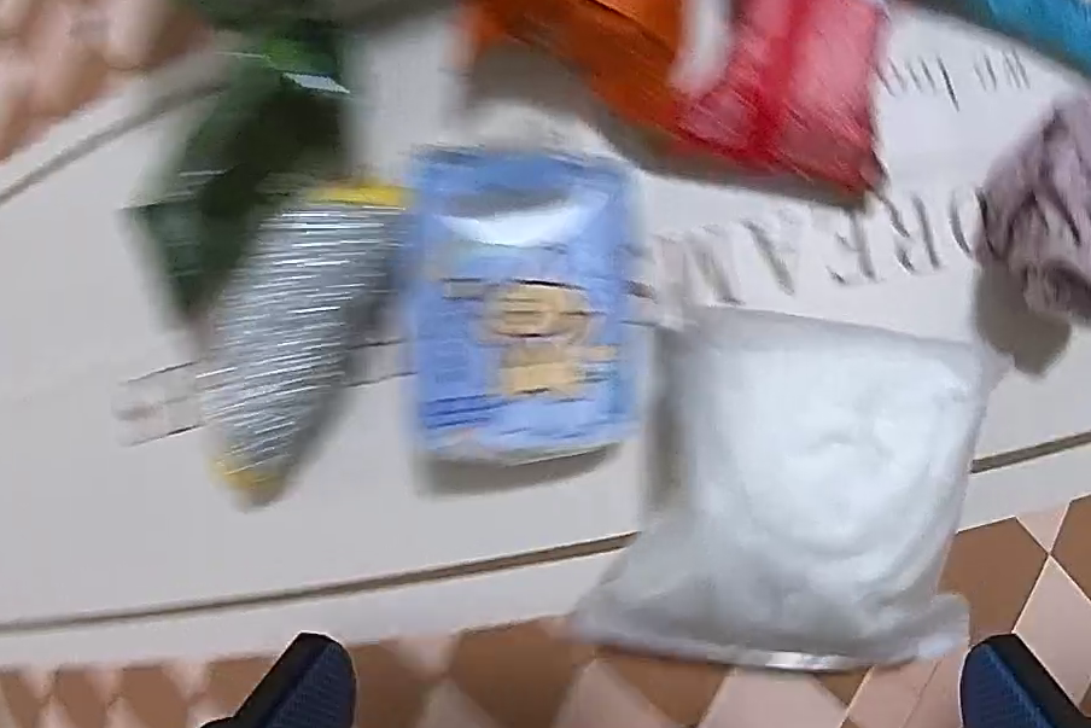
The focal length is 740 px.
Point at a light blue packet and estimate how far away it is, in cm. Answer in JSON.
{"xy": [525, 345], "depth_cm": 22.4}
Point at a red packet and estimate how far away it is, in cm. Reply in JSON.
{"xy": [786, 105], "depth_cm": 22.0}
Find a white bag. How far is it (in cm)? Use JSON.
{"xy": [806, 530], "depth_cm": 20.4}
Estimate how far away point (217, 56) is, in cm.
24.3
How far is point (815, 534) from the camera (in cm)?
20.4
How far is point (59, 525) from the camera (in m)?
0.245
